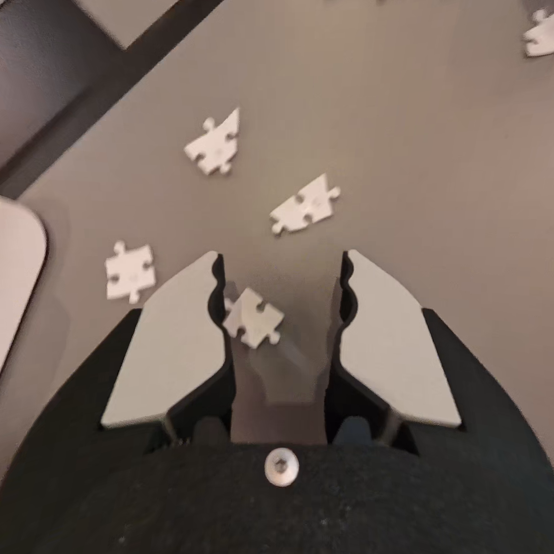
Next: the surface at (165, 296) or the surface at (550, 384), which is closer to the camera?
=> The surface at (165, 296) is closest.
Find the depth of the surface at (553, 405).
=> It's about 15 centimeters away.
Report the depth value at the surface at (93, 68).
=> About 19 centimeters.
So how far away from us is the surface at (114, 67) in this picture?
=> I'd say 19 centimeters.
Work out how far the surface at (333, 131) is from the camera's viewpoint.
=> Around 17 centimeters.
How much distance separates the camera from the surface at (356, 110)?
=> Roughly 17 centimeters.
